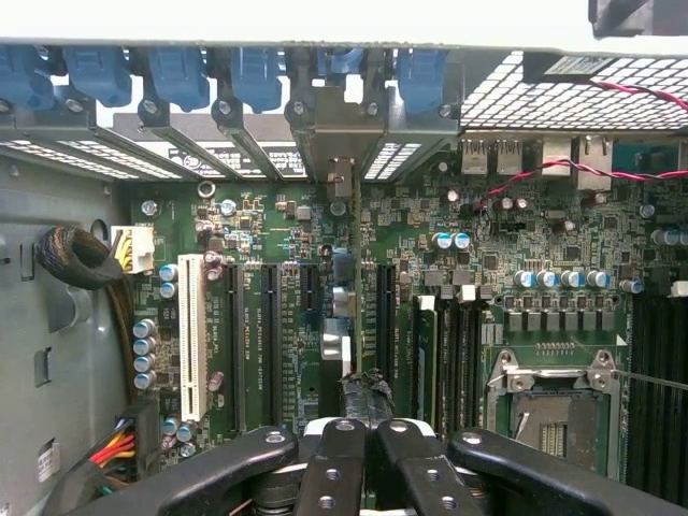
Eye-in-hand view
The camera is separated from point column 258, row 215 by 22.7 centimetres.
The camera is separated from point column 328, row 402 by 16.2 centimetres.
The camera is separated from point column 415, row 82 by 10.6 centimetres.
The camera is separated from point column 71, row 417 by 18.6 centimetres.
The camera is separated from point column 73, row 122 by 11.6 centimetres.
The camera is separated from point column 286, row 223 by 22.7 centimetres.
